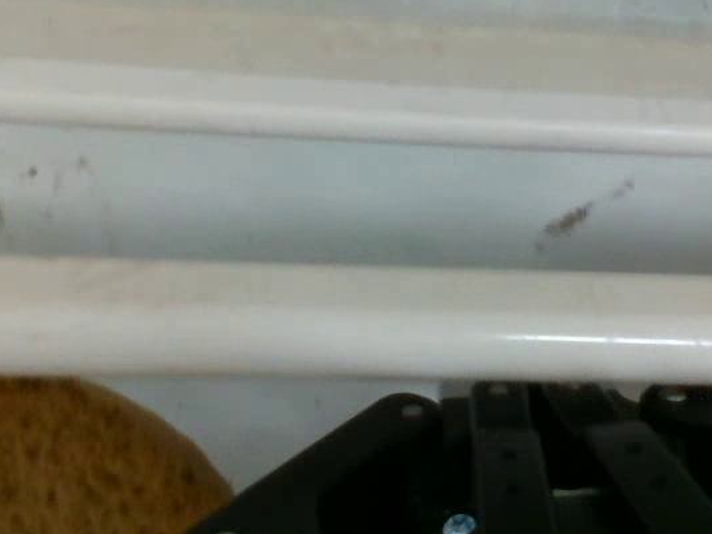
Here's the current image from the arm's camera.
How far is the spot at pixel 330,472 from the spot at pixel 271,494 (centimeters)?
1.0 centimeters or so.
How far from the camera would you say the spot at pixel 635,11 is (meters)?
Approximately 0.268 meters.
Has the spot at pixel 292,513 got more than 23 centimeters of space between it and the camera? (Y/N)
N
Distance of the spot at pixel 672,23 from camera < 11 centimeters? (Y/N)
N
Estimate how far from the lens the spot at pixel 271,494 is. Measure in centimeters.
Close to 11.8 centimeters.
